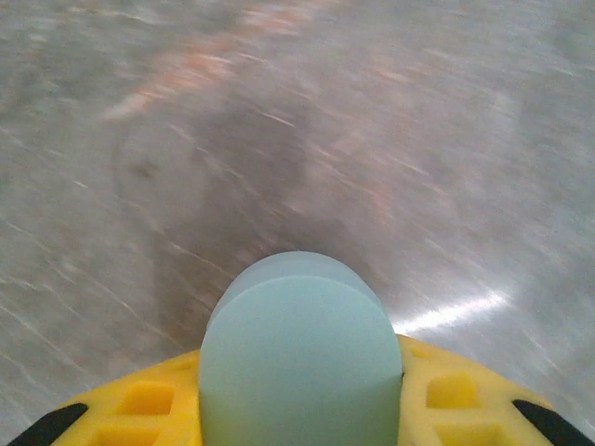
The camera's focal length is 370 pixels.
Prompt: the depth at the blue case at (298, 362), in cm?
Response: About 6.6 centimetres.

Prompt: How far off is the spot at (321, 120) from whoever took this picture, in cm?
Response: About 9.6 centimetres.

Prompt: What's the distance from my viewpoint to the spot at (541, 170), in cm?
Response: About 10.6 centimetres.

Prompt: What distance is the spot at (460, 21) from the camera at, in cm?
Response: About 9.5 centimetres.

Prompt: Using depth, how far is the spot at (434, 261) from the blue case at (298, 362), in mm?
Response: About 60 millimetres.

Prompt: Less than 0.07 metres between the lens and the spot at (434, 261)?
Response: No.

